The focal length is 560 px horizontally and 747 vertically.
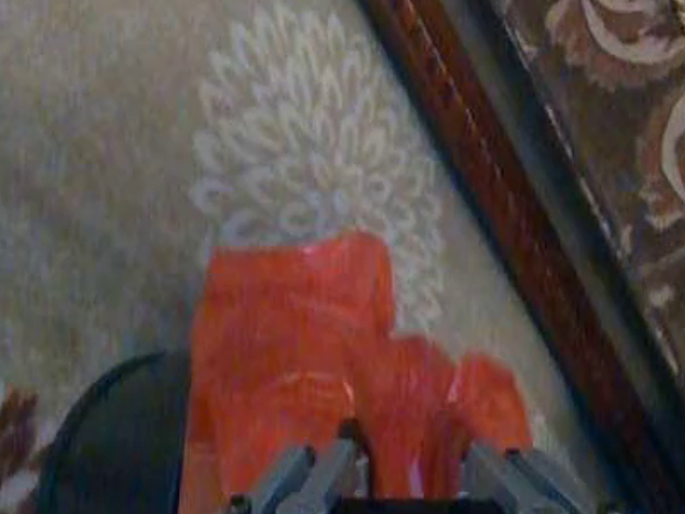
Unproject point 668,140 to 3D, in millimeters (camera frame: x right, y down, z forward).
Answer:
(373, -100, 609)

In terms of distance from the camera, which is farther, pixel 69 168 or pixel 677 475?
pixel 677 475

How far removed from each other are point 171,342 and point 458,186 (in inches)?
22.03

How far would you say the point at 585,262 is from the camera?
0.84 meters

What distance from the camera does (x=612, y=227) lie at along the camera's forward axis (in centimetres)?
68.1

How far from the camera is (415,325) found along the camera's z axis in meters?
0.83

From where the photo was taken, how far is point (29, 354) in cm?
50.6

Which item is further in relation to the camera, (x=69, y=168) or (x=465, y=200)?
(x=465, y=200)

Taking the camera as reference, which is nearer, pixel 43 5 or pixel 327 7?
pixel 43 5

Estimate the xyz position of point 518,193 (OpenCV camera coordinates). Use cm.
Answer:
(27.0, -7.3, 83.4)

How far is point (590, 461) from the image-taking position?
1.08m

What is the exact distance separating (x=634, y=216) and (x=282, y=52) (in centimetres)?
48.5

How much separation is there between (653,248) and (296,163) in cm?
46.5

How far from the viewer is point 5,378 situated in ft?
1.61

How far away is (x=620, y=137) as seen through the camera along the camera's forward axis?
2.050 ft

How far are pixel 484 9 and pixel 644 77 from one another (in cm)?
21.0

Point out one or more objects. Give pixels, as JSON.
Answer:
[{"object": "bag", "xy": [303, 349]}]

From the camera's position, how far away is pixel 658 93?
590mm
